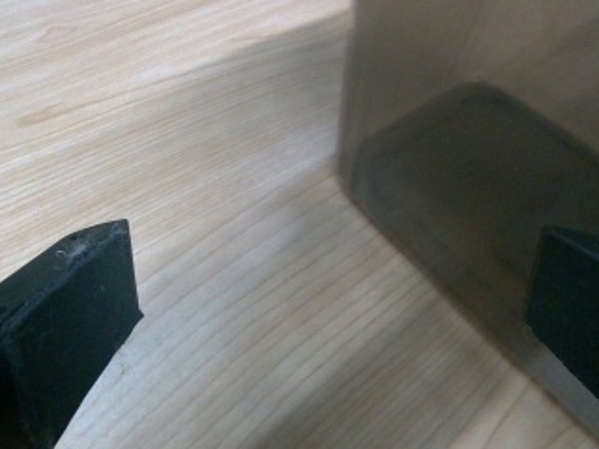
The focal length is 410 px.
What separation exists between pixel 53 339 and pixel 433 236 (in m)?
0.147

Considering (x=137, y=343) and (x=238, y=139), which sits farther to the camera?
(x=238, y=139)

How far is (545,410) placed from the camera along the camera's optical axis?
0.459 ft

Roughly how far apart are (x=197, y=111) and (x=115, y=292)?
142 mm

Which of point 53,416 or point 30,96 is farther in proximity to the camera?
point 30,96

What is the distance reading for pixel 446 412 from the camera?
13.7cm

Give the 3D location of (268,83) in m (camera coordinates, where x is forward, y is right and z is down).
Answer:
(0.216, -0.017, -0.075)

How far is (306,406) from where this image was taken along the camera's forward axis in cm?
13.3

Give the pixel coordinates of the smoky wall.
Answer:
[496,141]

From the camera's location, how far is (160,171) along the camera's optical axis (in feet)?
0.585

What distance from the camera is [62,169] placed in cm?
17.4

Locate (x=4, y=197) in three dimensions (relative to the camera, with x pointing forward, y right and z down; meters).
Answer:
(0.164, -0.122, -0.011)

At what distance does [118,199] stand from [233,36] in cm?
12.4

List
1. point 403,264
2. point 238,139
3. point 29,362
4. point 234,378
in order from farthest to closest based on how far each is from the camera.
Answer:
point 238,139 > point 403,264 > point 234,378 > point 29,362

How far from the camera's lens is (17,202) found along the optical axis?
0.163 m

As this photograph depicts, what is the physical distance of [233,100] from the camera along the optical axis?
0.207 meters

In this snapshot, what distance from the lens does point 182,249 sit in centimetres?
15.9

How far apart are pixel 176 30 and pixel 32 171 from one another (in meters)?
0.117
